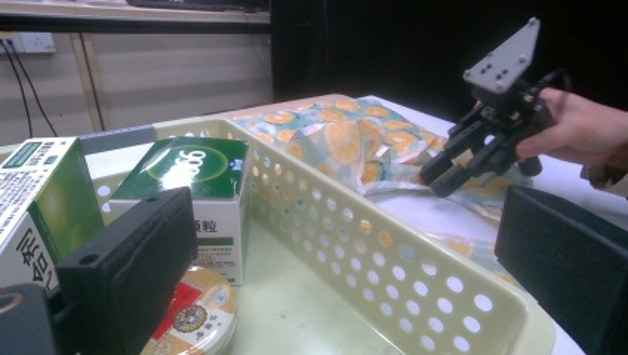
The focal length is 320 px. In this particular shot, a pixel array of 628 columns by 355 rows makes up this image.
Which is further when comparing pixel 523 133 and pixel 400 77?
pixel 400 77

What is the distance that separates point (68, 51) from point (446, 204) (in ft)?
4.768

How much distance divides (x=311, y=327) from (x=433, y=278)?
8.9 cm

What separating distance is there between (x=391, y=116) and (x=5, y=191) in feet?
1.761

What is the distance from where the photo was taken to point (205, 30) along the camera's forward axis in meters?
1.148

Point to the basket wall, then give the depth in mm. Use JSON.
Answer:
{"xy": [415, 272], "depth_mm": 182}

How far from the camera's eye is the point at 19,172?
0.171 meters

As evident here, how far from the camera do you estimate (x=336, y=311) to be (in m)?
0.225

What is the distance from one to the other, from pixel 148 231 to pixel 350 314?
0.186 metres

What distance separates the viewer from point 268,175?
26.8 centimetres

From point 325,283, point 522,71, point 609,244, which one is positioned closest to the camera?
point 609,244

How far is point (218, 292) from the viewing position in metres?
0.200

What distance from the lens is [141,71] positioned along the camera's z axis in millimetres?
1413

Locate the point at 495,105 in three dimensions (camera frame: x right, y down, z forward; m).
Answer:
(0.174, -0.069, 0.307)

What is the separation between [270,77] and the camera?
1.941 meters

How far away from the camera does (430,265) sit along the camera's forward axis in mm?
174

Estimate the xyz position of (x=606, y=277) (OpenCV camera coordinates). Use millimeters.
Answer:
(55, 19, 61)

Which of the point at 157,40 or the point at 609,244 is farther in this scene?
the point at 157,40
